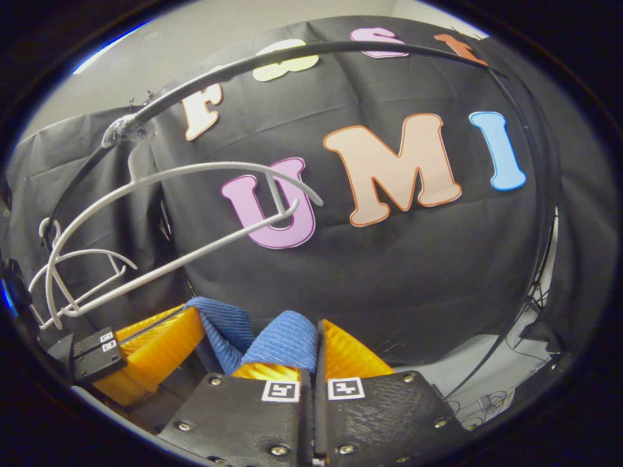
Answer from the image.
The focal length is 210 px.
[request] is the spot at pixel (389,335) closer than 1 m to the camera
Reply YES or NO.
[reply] YES
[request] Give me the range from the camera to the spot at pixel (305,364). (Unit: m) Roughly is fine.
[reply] Roughly 0.08 m
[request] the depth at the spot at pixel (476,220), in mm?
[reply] Roughly 472 mm
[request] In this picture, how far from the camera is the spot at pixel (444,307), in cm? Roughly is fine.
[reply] Roughly 58 cm
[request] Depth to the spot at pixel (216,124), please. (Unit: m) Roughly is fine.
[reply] Roughly 0.56 m
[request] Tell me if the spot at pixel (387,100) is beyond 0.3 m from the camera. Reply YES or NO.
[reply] YES
